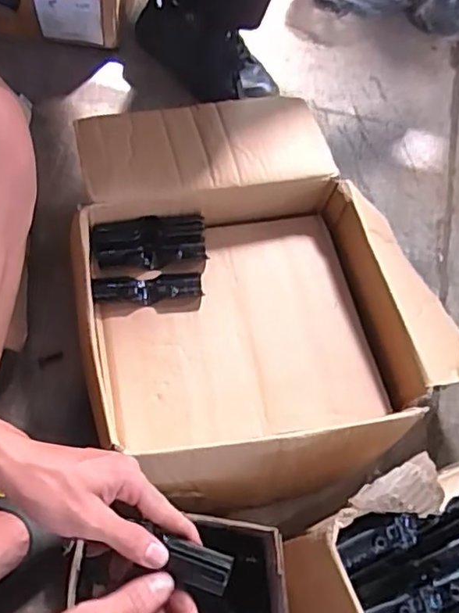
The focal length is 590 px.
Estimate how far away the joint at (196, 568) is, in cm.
42.7
